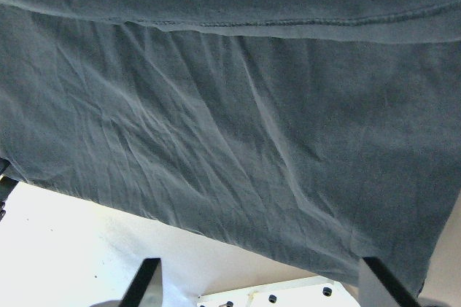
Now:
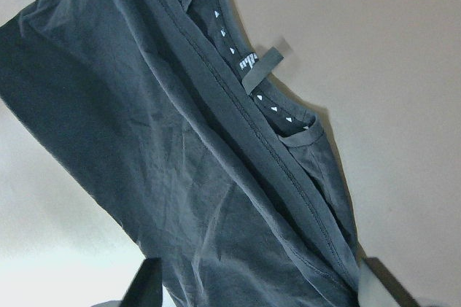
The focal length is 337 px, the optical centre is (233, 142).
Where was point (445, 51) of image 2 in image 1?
out of view
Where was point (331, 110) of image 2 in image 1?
out of view
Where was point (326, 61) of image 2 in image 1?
out of view
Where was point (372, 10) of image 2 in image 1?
out of view
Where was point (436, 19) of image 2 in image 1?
out of view
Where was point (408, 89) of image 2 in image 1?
out of view
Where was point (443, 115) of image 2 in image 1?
out of view
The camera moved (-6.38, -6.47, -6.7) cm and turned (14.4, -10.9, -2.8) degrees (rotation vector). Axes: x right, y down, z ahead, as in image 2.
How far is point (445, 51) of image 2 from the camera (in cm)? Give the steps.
Match in image 1: out of view, so can't triangulate
Depth ≈ 24.1 cm
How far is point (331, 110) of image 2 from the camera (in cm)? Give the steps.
Match in image 1: out of view, so can't triangulate
Depth ≈ 29.7 cm
